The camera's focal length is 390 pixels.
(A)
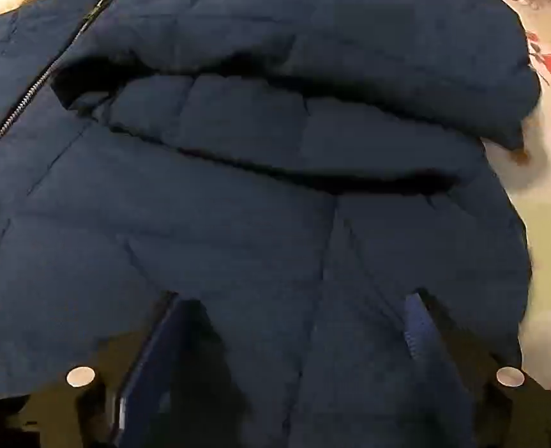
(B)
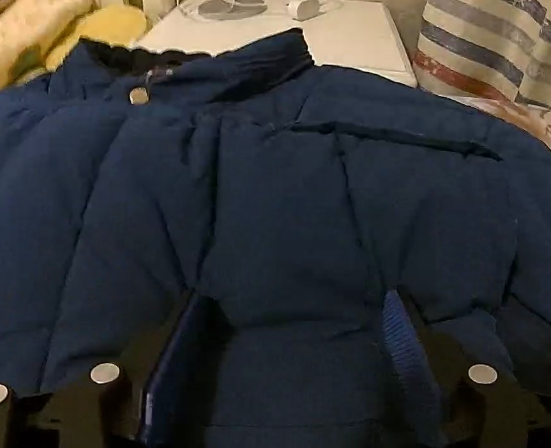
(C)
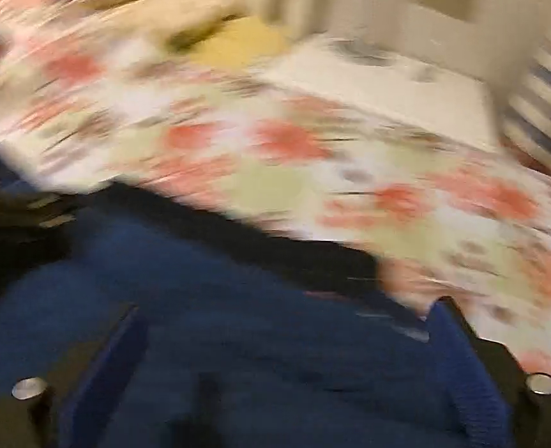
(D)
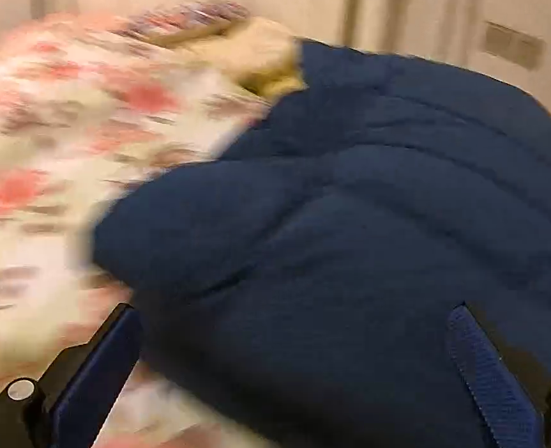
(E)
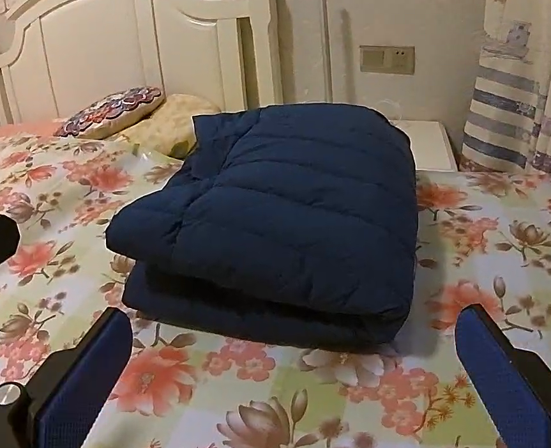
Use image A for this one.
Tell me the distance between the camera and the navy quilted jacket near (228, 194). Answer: Approx. 15.0 centimeters
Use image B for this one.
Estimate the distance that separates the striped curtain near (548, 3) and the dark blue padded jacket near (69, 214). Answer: Approx. 57.7 centimeters
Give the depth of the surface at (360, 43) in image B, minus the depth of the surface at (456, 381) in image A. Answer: 58.5 centimeters
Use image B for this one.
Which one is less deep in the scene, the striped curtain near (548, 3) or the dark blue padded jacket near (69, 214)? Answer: The dark blue padded jacket
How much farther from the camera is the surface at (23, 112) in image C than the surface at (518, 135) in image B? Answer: 16.8 centimeters
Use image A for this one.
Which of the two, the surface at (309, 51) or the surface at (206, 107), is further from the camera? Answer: The surface at (206, 107)
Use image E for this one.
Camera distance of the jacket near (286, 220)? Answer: Approx. 30.0 centimeters
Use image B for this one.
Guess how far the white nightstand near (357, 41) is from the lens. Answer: Approx. 66.2 centimeters
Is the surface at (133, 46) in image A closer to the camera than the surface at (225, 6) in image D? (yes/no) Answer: Yes
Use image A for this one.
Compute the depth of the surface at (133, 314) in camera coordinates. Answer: Approx. 12.6 centimeters
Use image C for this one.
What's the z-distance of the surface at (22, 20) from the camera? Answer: Approx. 42.1 centimeters
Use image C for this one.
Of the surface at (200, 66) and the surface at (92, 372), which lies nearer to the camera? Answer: The surface at (92, 372)
